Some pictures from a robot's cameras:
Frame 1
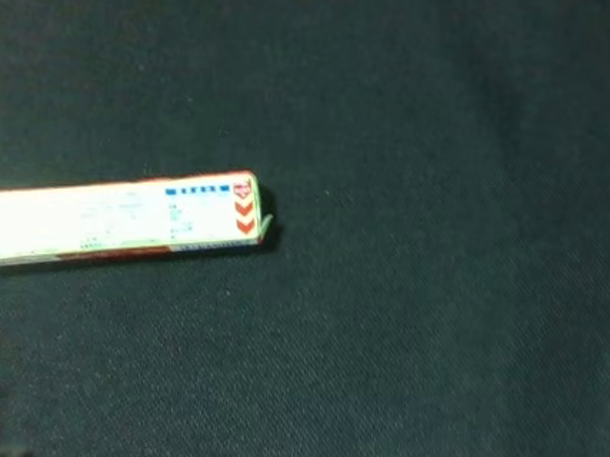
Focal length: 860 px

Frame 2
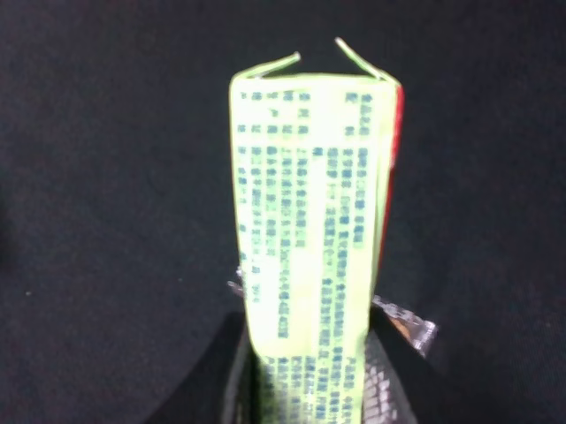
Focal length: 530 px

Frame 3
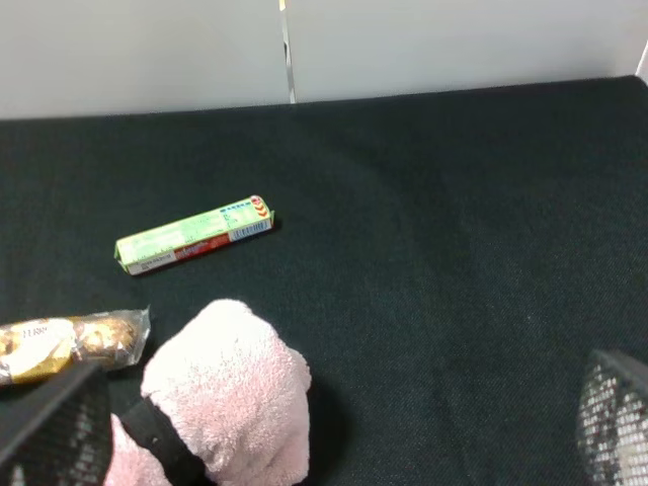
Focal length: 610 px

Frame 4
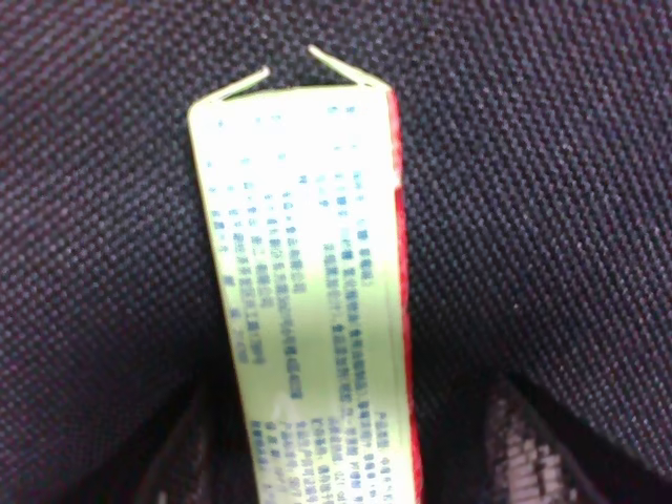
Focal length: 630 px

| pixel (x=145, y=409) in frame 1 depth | 0.375m |
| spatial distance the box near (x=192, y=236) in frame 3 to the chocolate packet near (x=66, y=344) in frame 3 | 0.133m |
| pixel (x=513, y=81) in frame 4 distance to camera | 0.105m |
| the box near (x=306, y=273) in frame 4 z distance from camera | 0.096m |
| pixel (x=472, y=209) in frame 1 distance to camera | 0.396m |
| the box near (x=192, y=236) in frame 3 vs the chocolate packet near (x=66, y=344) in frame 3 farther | the box |
